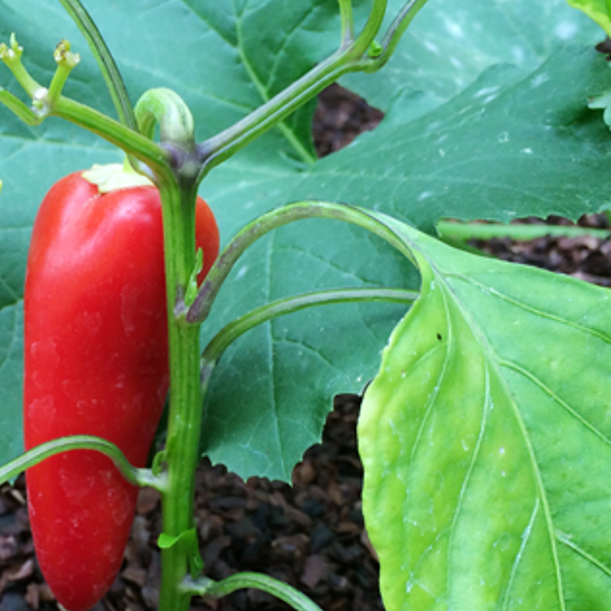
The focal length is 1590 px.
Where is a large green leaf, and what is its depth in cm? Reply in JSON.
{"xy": [573, 581], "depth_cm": 25.3}
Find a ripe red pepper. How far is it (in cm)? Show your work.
Location: (93, 367)
Edges: (74, 610), (112, 166)
Size in pixels = sqrt((112 - 74)**2 + (610 - 166)**2) = 446 px
True size ~ 9.4 cm
Depth = focal length * true size / size in pixels = 1590 * 9.4 / 446 = 33.5 cm
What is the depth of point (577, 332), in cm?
25.8
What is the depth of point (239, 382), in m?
0.37
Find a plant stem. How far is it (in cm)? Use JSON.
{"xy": [170, 525], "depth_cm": 33.1}
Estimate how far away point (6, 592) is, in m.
0.48
